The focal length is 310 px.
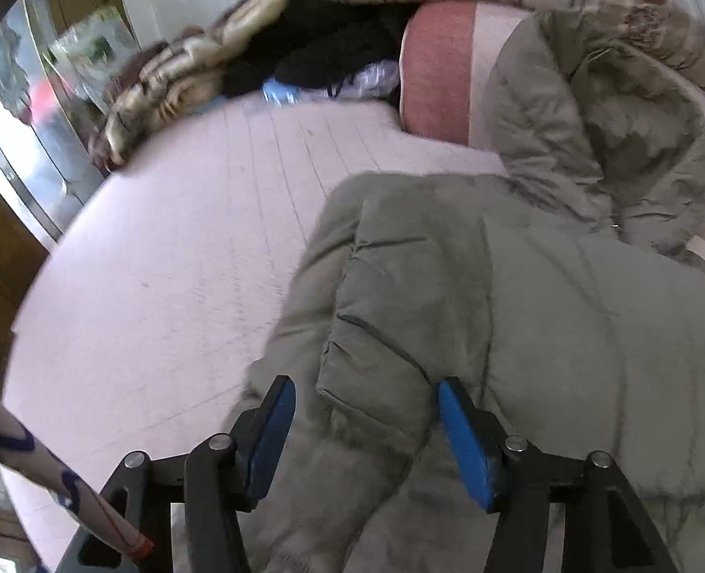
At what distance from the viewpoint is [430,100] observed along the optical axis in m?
0.330

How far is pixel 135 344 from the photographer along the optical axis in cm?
21.3

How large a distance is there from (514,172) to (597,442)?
0.736 ft

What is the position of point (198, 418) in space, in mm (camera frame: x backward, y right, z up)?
(-176, -106, -87)

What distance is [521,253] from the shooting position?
0.159 m

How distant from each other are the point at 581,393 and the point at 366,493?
11.1cm

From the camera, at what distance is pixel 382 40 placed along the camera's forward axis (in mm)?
351

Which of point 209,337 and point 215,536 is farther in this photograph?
point 209,337

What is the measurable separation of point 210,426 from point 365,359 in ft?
0.413

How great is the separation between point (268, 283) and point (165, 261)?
0.126m

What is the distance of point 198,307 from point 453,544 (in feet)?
0.780

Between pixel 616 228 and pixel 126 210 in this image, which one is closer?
pixel 616 228

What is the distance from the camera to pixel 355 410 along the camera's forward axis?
0.119 m

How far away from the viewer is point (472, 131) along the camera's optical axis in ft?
1.052

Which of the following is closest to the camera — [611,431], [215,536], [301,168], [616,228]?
[215,536]

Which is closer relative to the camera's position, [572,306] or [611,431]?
[611,431]

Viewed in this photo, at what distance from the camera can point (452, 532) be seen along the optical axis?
0.103 meters

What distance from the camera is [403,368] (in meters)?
0.125

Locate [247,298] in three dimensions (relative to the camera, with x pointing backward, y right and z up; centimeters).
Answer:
(-22.7, -8.1, -0.8)

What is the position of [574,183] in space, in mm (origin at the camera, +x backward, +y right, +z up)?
(-194, 180, 88)

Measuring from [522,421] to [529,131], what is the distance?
22.2 centimetres

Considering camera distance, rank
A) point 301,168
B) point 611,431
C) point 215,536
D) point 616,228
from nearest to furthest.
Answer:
point 215,536 → point 611,431 → point 616,228 → point 301,168

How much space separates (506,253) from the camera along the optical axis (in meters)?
0.160
